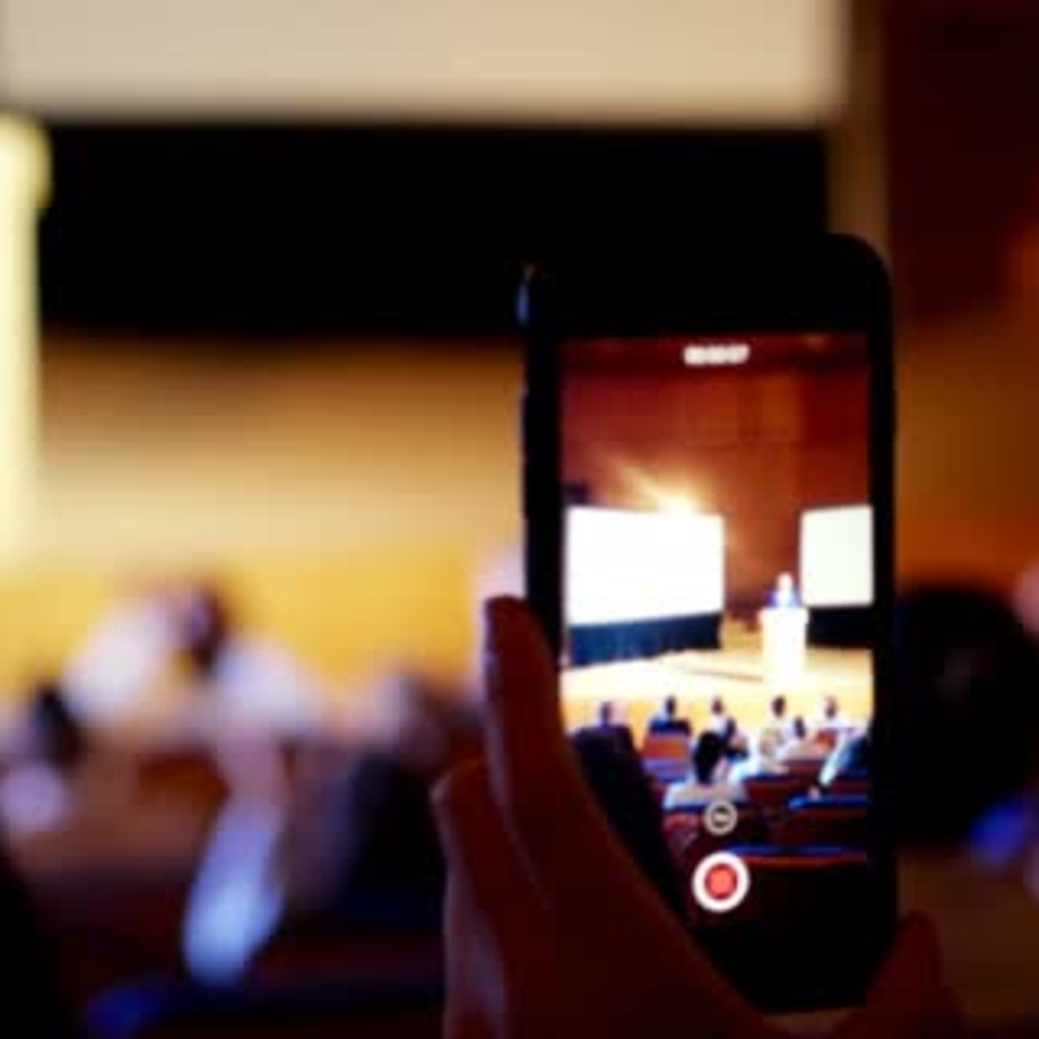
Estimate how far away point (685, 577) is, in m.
0.774
